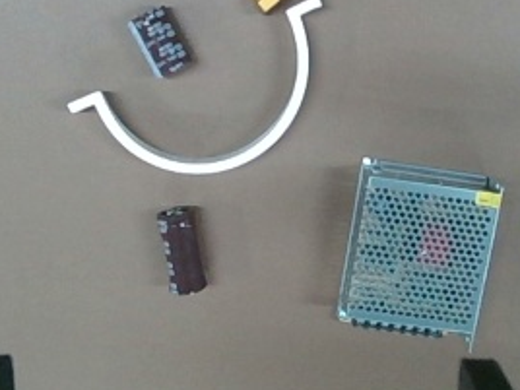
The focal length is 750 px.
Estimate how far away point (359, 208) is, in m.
0.563
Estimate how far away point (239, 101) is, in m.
0.570
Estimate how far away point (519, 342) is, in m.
0.602
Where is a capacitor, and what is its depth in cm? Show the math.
Pixel: (177, 249)
Opposite edges: (177, 206), (187, 293)
Apparent span = sqrt((187 - 177)^2 + (293 - 206)^2) = 88 px
Actual span ≈ 6.7 cm
Distance = focal length * actual span / apparent span = 750 * 6.7 / 88 = 57.1 cm
